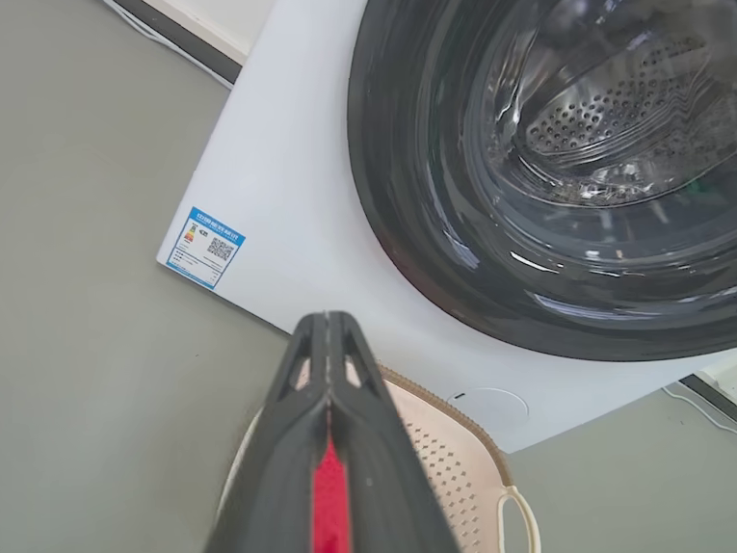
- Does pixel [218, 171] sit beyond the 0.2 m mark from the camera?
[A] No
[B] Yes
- [B] Yes
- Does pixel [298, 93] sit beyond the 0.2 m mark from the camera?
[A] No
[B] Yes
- [B] Yes
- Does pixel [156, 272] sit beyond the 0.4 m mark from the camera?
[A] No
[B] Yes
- [B] Yes
